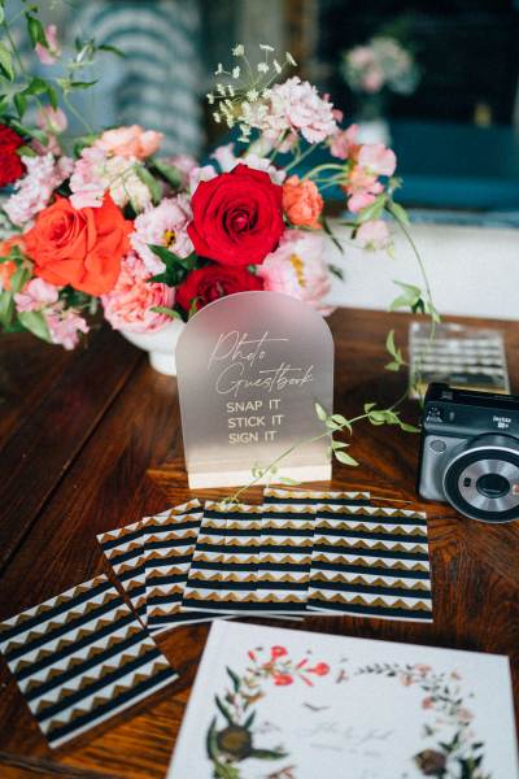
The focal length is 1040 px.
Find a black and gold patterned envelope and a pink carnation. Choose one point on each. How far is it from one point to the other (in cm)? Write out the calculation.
Black and gold patterned envelope: pixel (371, 562), depth ≈ 85.2 cm
Pink carnation: pixel (296, 112), depth ≈ 87.4 cm
Offset across the image ≈ 37.9 cm
Depth offset = 87.4 − 85.2 = 2.2 cm
Total distance = √(offset across the image² + depth offset²) = √(37.9² + 2.2²) = 38.0 cm
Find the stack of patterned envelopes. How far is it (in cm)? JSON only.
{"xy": [275, 558], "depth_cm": 85.9}
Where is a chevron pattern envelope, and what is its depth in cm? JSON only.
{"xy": [169, 564], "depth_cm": 85.8}
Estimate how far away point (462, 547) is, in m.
0.87
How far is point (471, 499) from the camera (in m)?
0.88
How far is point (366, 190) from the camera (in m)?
0.94
